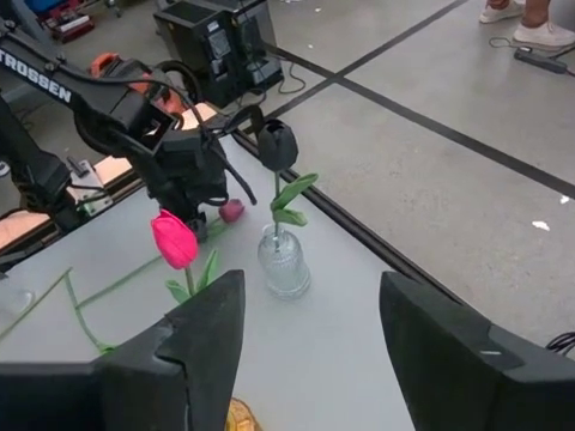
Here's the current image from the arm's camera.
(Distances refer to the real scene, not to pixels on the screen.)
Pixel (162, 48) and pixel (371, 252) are 3.12 m apart.
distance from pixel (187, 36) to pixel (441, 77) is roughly 1.49 m
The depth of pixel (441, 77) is 2.29 m.
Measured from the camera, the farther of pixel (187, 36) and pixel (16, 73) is pixel (187, 36).
